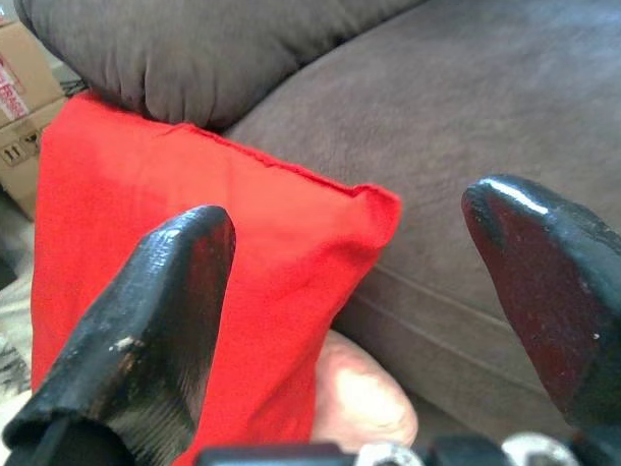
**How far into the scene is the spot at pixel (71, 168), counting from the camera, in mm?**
345mm.

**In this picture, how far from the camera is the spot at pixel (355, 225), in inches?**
8.8in.

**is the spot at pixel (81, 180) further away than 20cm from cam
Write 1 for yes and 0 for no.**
1

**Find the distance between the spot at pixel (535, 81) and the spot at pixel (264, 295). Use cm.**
26.1cm.

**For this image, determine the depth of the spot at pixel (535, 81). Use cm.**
31.1cm.

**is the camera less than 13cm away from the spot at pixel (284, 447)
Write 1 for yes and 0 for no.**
1

